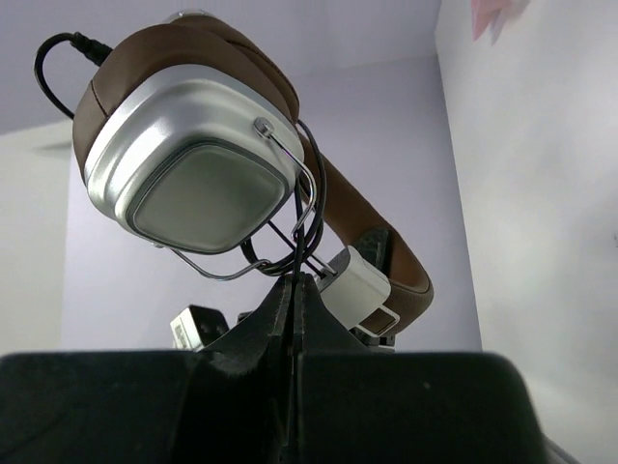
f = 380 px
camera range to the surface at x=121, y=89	0.152m
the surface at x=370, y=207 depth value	0.279m
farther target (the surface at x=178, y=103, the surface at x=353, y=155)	The surface at x=353, y=155
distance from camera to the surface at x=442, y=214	0.779m
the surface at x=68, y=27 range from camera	0.689m
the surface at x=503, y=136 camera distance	0.452m
